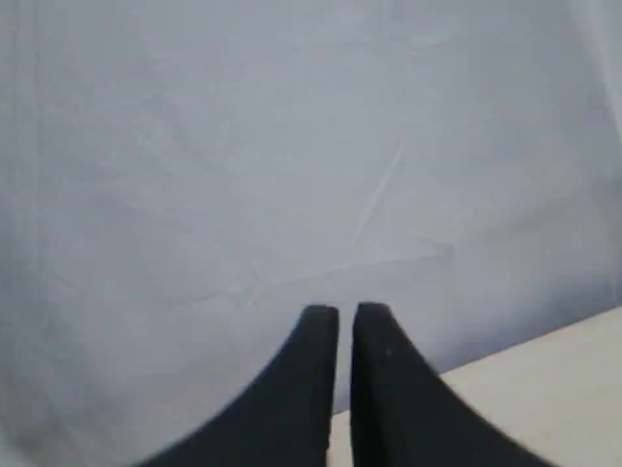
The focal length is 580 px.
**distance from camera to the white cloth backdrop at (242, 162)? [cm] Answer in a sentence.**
By my estimate, the white cloth backdrop at (242, 162) is 66.9 centimetres from the camera.

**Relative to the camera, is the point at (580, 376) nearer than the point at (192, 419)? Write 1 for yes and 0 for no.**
1

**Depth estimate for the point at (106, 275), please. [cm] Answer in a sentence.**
From the lens, the point at (106, 275) is about 70.8 centimetres away.

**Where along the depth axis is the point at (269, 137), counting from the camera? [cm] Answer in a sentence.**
The image puts the point at (269, 137) at a depth of 66.1 centimetres.

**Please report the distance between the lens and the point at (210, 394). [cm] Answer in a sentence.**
The image puts the point at (210, 394) at a depth of 74.7 centimetres.

